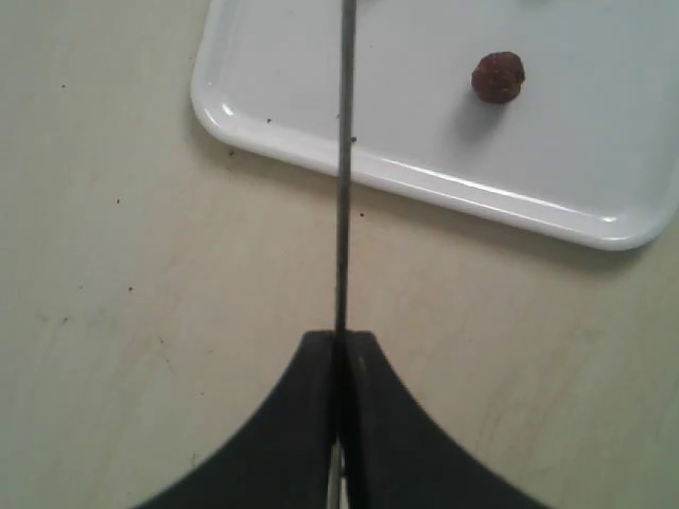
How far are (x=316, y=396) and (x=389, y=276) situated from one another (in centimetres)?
20.4

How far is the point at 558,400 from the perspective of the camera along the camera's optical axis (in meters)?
0.280

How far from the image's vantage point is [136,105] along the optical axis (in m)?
0.303

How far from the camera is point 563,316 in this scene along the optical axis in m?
0.278

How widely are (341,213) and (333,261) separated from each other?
0.089 feet

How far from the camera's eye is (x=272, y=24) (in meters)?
0.291

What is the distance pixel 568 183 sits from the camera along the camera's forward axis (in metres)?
0.276

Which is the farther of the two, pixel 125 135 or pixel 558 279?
pixel 125 135

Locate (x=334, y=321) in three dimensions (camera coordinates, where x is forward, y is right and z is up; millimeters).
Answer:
(289, -1, -51)

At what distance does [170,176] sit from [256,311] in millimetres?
92

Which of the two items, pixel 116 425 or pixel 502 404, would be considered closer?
pixel 502 404

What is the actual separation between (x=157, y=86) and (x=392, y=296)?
179mm

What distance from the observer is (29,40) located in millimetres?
309

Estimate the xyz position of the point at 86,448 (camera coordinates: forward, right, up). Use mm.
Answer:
(314, -149, -129)

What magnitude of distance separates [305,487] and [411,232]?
231 millimetres

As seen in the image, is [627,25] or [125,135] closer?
[627,25]

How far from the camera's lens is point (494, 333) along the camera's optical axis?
0.283m

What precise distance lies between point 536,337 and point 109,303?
0.792ft

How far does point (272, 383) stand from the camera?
0.980 ft

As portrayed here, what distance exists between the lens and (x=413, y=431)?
0.077 metres

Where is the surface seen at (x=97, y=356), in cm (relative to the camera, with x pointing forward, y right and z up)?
(31.0, -14.1, -7.4)
